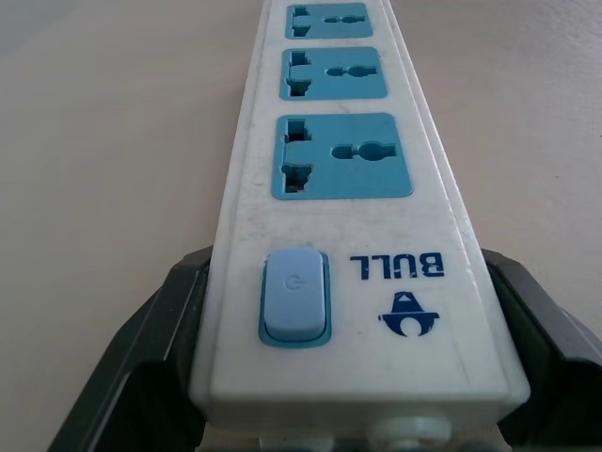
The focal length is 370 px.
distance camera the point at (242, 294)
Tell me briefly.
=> I'd say 3 inches.
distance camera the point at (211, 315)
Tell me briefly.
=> I'd say 3 inches.
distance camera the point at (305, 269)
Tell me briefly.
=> I'd say 3 inches.
